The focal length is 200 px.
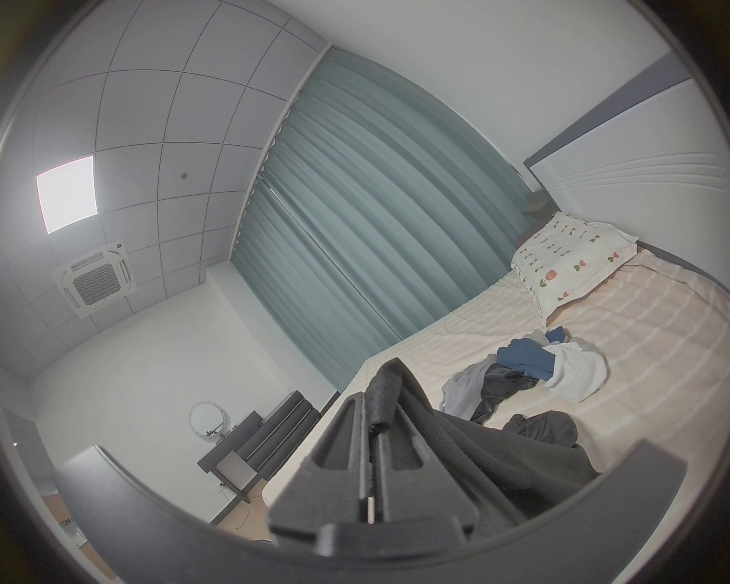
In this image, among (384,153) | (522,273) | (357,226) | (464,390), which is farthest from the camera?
(357,226)

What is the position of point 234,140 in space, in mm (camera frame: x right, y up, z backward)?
(-1303, 1516, -1437)

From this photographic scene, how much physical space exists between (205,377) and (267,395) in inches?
36.77

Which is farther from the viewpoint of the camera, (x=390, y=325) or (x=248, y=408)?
(x=248, y=408)

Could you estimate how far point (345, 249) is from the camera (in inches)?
74.97

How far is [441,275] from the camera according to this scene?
1582mm

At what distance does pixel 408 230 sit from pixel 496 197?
72.9 cm

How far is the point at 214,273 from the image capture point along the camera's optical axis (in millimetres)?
2678

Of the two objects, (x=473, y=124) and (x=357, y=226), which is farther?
(x=357, y=226)

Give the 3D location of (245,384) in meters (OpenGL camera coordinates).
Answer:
(-1.738, -1.356, -2.457)

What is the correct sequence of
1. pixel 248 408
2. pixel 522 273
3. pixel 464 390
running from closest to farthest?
pixel 464 390 → pixel 522 273 → pixel 248 408

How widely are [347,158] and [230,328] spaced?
2.938m

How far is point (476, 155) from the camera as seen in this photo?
44.16 inches

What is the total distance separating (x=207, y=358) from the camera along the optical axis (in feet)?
7.614

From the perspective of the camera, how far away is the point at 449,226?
1413mm

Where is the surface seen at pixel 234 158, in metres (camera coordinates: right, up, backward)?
(-1.395, 1.428, -1.619)

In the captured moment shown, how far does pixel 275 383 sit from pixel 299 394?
45.0 cm

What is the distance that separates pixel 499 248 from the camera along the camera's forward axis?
1.293 metres

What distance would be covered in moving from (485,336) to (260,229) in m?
2.684

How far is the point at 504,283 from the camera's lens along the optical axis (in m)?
0.999

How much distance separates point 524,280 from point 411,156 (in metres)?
1.200

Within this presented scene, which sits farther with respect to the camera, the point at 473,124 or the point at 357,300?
the point at 357,300

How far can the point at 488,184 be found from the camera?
1.168 m
